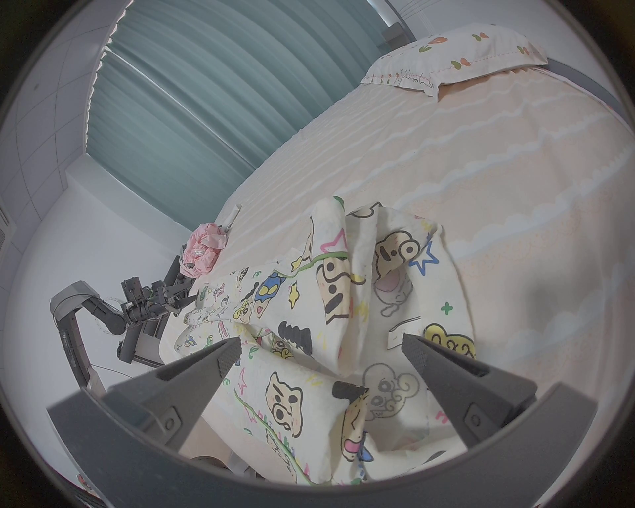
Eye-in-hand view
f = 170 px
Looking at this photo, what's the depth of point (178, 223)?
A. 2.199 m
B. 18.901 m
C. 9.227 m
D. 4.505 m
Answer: A. 2.199 m
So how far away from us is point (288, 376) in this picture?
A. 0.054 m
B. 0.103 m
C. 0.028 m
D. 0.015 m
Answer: B. 0.103 m
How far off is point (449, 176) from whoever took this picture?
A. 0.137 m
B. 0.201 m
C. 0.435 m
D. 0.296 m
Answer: A. 0.137 m
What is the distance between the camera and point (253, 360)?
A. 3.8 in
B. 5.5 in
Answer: B. 5.5 in
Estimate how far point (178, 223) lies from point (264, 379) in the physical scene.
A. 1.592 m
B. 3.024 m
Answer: B. 3.024 m
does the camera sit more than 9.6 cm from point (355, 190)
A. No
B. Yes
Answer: B. Yes
